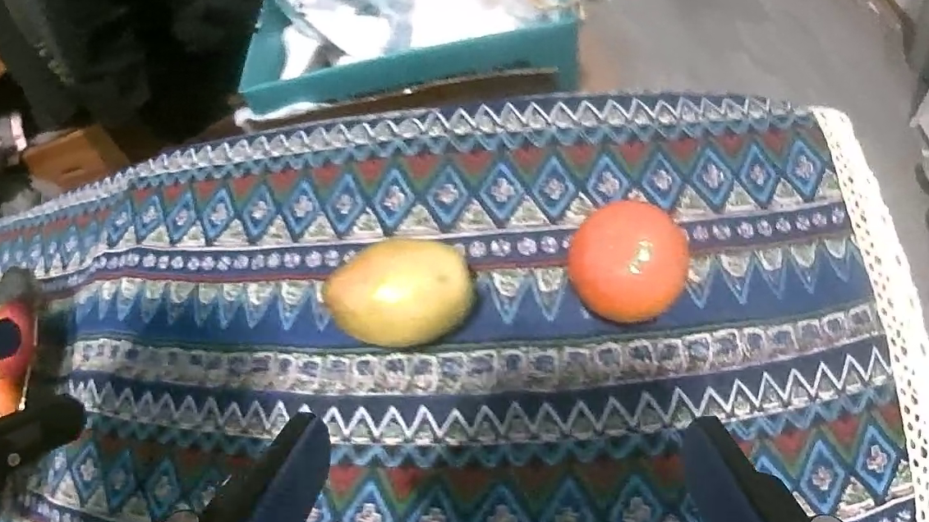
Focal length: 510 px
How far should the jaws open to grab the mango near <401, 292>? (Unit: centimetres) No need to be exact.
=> I'd put it at 8cm.
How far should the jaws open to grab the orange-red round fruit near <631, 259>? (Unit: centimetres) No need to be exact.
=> I'd put it at 6cm.
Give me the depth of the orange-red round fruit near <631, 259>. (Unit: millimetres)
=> 251mm, roughly.
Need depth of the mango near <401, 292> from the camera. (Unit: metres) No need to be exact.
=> It's about 0.25m away.
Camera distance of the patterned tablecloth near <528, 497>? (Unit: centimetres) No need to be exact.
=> I'd estimate 25cm.
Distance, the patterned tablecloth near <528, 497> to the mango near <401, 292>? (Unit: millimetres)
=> Looks like 125mm.
